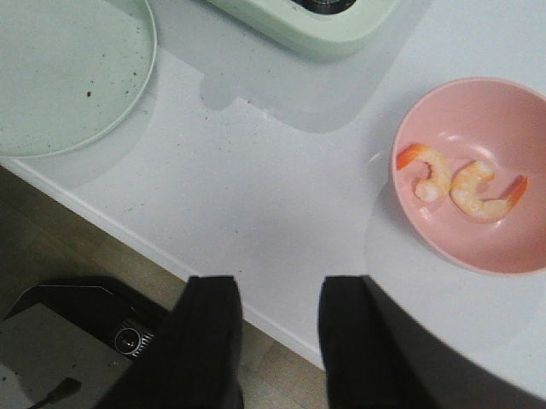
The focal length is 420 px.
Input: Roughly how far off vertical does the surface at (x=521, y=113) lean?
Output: 29°
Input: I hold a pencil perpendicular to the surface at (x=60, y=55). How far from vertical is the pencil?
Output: 1°
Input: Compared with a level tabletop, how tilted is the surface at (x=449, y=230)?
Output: 4°
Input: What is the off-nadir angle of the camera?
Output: 15°
